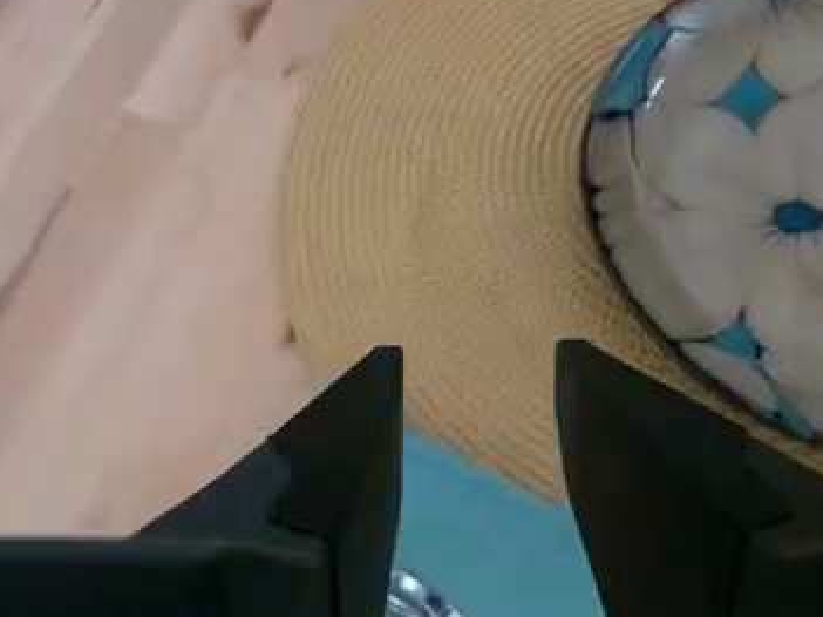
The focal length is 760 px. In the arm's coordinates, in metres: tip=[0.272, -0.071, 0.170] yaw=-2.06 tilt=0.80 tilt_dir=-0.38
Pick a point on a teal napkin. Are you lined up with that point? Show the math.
Teal napkin: pixel (488, 543)
Spot straight below the gripper: (497, 513)
Offset right in the image ≈ -0.003 m
Offset up in the image ≈ -0.009 m
Image right, in the arm's axes = (cos(yaw), sin(yaw)) = (cos(-2.06), sin(-2.06)) = (-0.470, -0.883)
Image up, in the arm's axes = (-sin(yaw), cos(yaw)) = (0.883, -0.470)
Move = offset right × image right + offset up × image up = -0.003 × (-0.470, -0.883) + (-0.009) × (0.883, -0.470) = (-0.007, 0.007) m
New position = tip + move = (0.272, -0.071) + (-0.007, 0.007) = (0.265, -0.064) m
Distance to move = √((-0.007)² + 0.007²) = 0.010 m
Lined up (within 0.02 m)? 0.010 < 0.02, so yes
